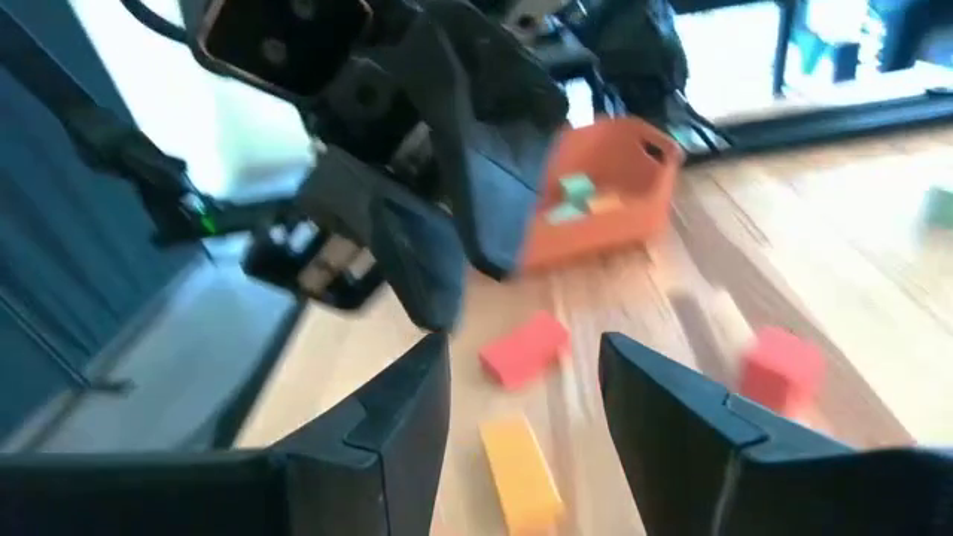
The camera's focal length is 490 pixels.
Given a maximum jaw aperture of 0.8 in, is the small red block at 524,350 too wide to be grasped between the jaws?
Yep.
To get the small red block at 524,350 onto the orange long block at 520,469, is the required image direction down or up?
Down.
